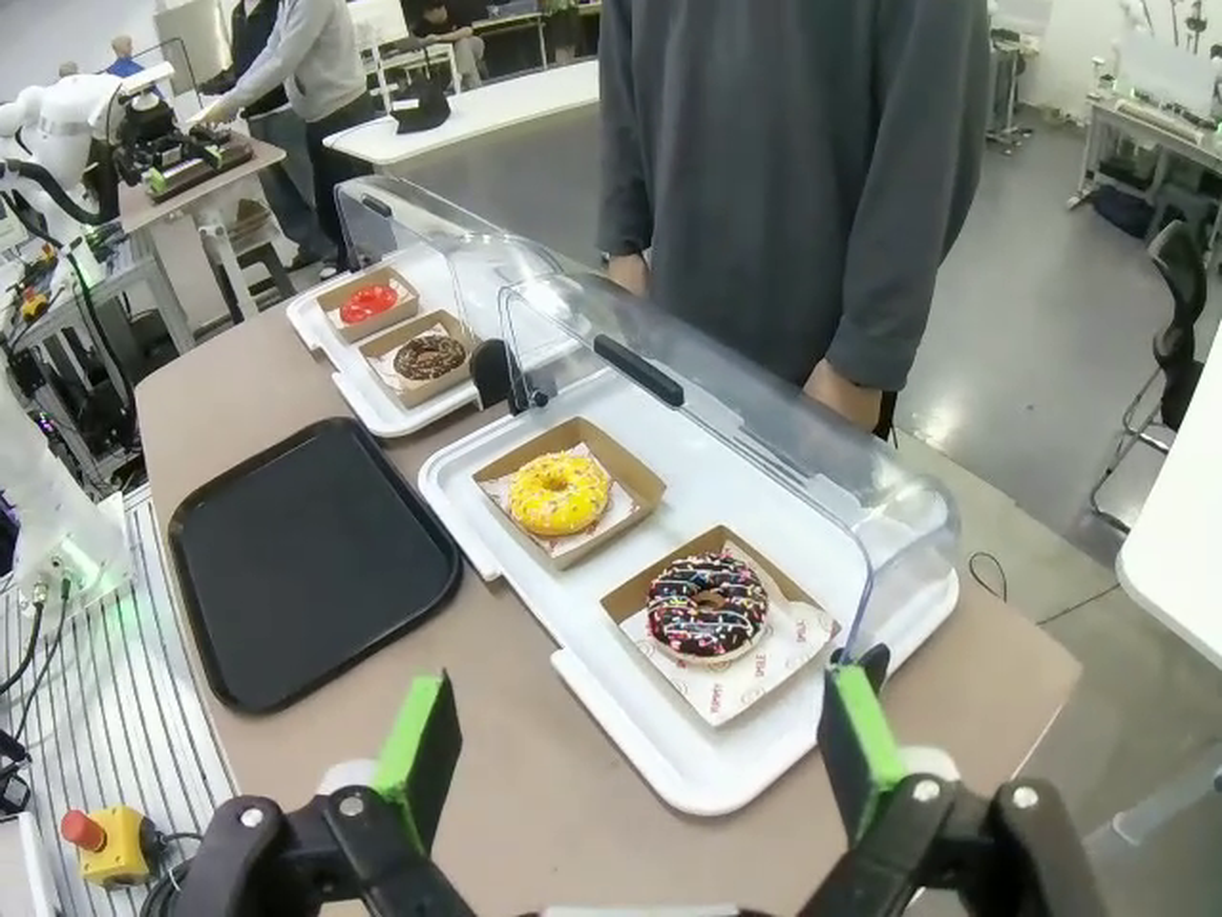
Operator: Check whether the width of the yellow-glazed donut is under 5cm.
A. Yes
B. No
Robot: B
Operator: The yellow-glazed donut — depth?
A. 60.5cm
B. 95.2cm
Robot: A
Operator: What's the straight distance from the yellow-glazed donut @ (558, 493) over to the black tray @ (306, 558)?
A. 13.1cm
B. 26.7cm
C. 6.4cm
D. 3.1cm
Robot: B
